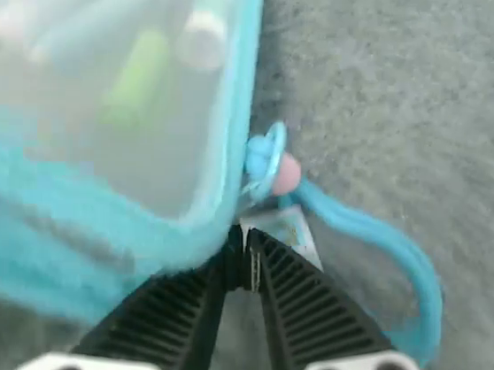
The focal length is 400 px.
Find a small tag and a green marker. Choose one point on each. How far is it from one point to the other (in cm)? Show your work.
Small tag: pixel (286, 226), depth ≈ 16.7 cm
Green marker: pixel (127, 102), depth ≈ 15.5 cm
Offset across the image ≈ 7.9 cm
Depth offset = 16.7 − 15.5 = 1.2 cm
Total distance = √(offset across the image² + depth offset²) = √(7.9² + 1.2²) = 8.0 cm
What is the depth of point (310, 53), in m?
0.214
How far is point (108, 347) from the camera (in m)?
0.079
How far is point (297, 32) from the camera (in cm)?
21.9
